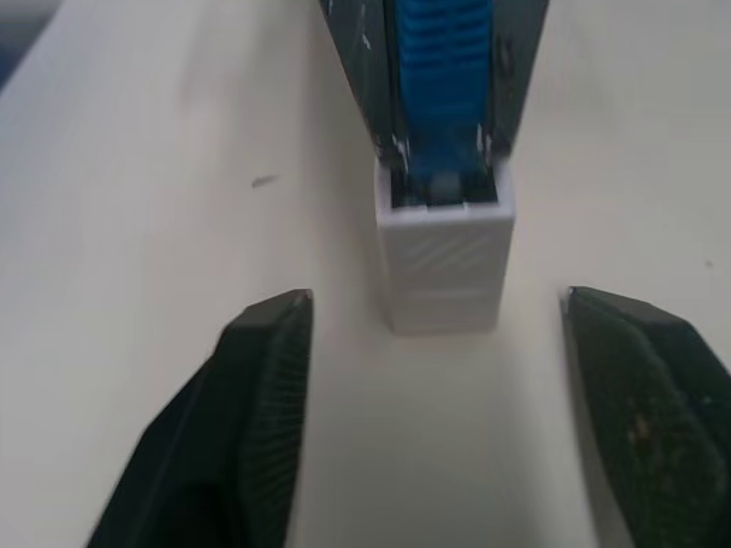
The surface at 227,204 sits 0.127 m from the camera.
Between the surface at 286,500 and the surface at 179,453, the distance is 0.023 m.
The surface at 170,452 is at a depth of 0.065 m.
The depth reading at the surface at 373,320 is 0.108 m.
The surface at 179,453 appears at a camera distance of 0.064 m.
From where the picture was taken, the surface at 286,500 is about 0.082 m away.
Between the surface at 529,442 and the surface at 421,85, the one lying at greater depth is the surface at 529,442.
